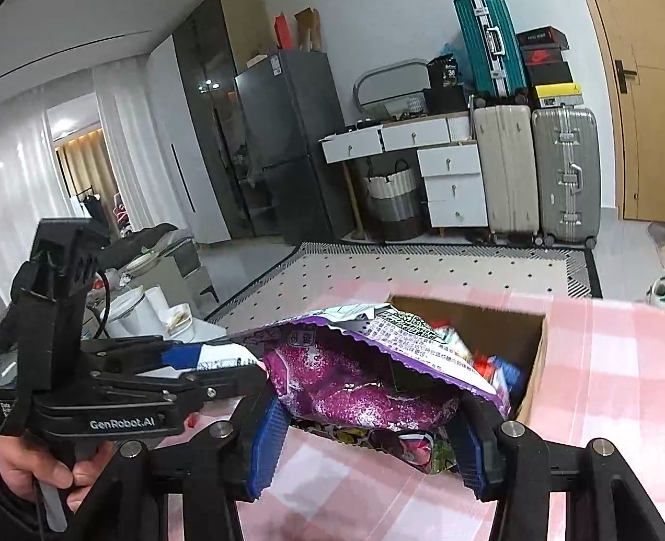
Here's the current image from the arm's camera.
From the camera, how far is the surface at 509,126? 5.1 feet
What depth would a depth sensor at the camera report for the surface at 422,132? 6.2 feet
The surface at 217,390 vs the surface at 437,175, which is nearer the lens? The surface at 217,390
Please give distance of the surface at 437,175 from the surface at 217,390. 6.9 feet
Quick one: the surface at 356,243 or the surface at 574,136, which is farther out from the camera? The surface at 356,243
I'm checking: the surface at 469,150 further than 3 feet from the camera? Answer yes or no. Yes
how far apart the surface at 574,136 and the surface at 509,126 1.3 feet
